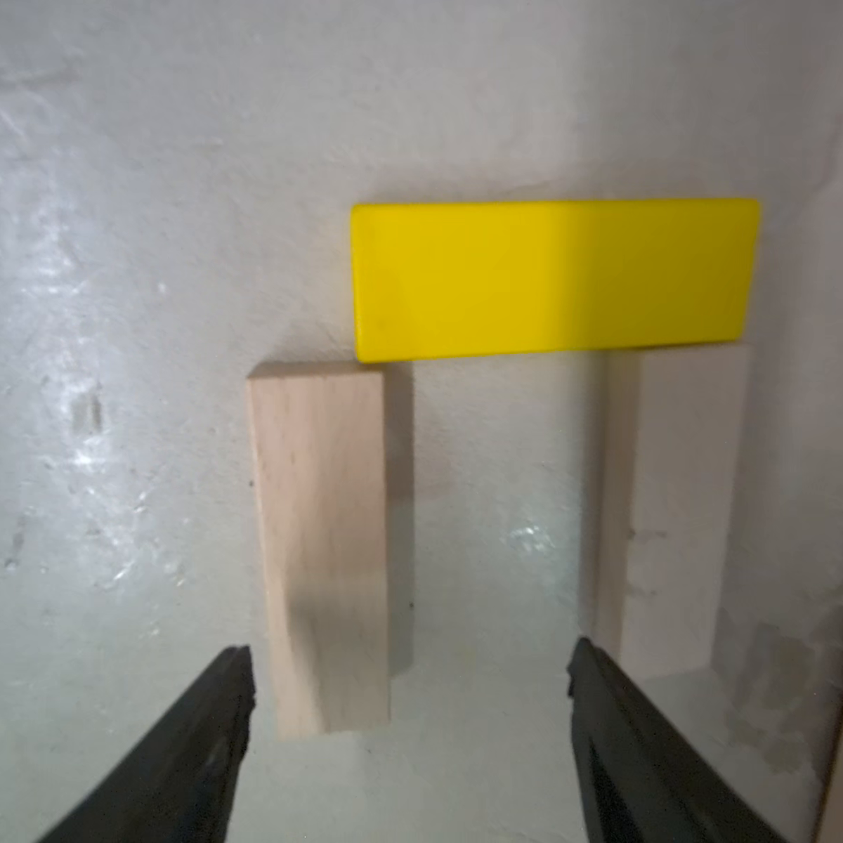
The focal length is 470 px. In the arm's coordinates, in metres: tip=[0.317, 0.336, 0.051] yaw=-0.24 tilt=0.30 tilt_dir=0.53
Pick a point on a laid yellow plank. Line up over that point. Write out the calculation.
Laid yellow plank: at (478, 276)
Going straight down, the gripper lands at: (394, 608)
Gap right in the picture ≈ 0.018 m
Gap up in the picture ≈ 0.075 m
Picture right, in the arm's axes = (cos(yaw), sin(yaw)) = (cos(-0.24), sin(-0.24)) = (0.971, -0.238)
Picture up, in the arm's axes = (-sin(yaw), cos(yaw)) = (0.238, 0.971)
Move = gap right · picture right + gap up · picture up = 0.018 · (0.971, -0.238) + 0.075 · (0.238, 0.971) = (0.035, 0.069) m
Goal = tip + move = (0.317, 0.336) + (0.035, 0.069) = (0.352, 0.405) m
Length of the move = √(0.035² + 0.069²) = 0.077 m
Lined up before moving (within 0.02 m)? 0.077 ≥ 0.02, so no
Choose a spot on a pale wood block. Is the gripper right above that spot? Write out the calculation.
Pale wood block: at (675, 390)
Going straight down, the gripper lands at: (394, 608)
Gap right in the picture ≈ 0.068 m
Gap up in the picture ≈ 0.051 m
Picture right, in the arm's axes = (cos(yaw), sin(yaw)) = (cos(-0.24), sin(-0.24)) = (0.971, -0.238)
Picture up, in the arm's axes = (-sin(yaw), cos(yaw)) = (0.238, 0.971)
Move = gap right · picture right + gap up · picture up = 0.068 · (0.971, -0.238) + 0.051 · (0.238, 0.971) = (0.078, 0.033) m
Goal = tip + move = (0.317, 0.336) + (0.078, 0.033) = (0.395, 0.369) m
Length of the move = √(0.078² + 0.033²) = 0.085 m
Lined up (within 0.02 m)? 0.085 ≥ 0.02, so no
